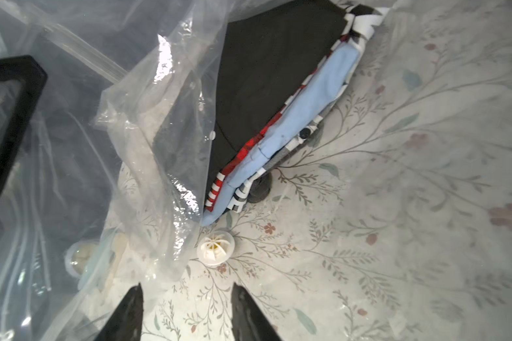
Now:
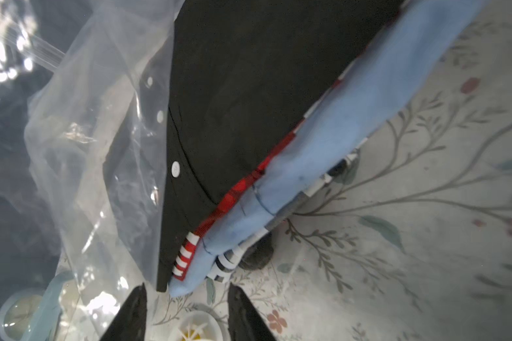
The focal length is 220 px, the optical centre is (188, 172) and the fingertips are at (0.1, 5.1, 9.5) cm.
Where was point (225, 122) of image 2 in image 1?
[242, 107]
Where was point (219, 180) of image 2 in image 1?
[238, 140]
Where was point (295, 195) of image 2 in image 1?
[281, 147]
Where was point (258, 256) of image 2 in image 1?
[260, 190]
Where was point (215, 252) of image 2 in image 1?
[234, 186]
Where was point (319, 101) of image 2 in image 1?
[294, 96]
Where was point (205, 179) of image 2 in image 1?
[231, 138]
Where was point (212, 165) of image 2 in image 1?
[234, 131]
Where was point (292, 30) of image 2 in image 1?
[281, 58]
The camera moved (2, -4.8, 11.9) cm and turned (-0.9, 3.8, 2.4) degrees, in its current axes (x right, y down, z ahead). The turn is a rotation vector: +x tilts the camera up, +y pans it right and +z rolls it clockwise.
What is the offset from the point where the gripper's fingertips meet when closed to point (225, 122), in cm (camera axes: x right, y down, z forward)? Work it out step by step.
Same point in image 1: (242, 107)
Lens distortion: small, but non-square pixels can throw off triangulation
Depth ~ 15.2 cm
Right of the camera ~ 2.5 cm
Down from the camera ~ -3.2 cm
Offset = (right, down, depth) - fingertips = (2.5, -3.2, 15.2) - (0.1, 5.1, 9.5) = (2.4, -8.3, 5.7) cm
Between the fingers? no
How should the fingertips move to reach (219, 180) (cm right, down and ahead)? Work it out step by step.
Same point in image 1: (238, 140)
Lens distortion: small, but non-square pixels can throw off triangulation
Depth ~ 15.0 cm
Right of the camera = (x - centre x) * depth / focal length = (219 - 188) * 15.0 / 220 = 2.1 cm
Down from the camera = (y - centre y) * depth / focal length = (180 - 172) * 15.0 / 220 = 0.5 cm
Offset = (right, down, depth) - fingertips = (2.1, 0.5, 15.0) - (0.1, 5.1, 9.5) = (2.0, -4.6, 5.5) cm
Between the fingers? no
